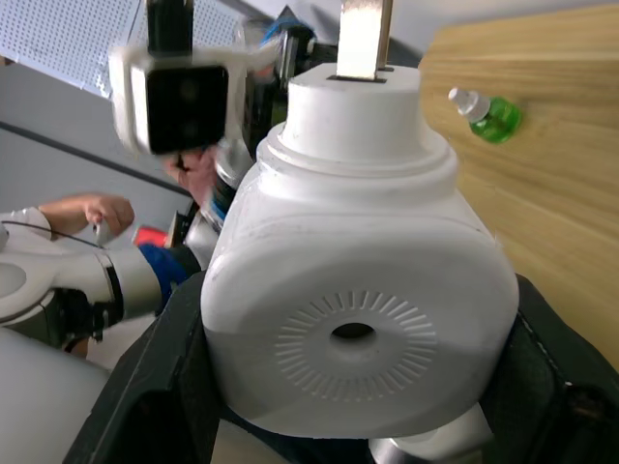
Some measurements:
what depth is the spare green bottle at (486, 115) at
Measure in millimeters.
The spare green bottle at (486, 115) sits about 390 mm away.
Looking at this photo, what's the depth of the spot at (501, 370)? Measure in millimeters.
The spot at (501, 370) sits about 74 mm away.
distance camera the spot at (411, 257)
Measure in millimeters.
It's roughly 61 mm from the lens.
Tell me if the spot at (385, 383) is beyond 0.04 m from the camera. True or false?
true
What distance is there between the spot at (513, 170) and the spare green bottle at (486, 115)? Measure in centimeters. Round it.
Somewhere around 6 cm.
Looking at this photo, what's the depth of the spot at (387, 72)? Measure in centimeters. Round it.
Depth: 7 cm.
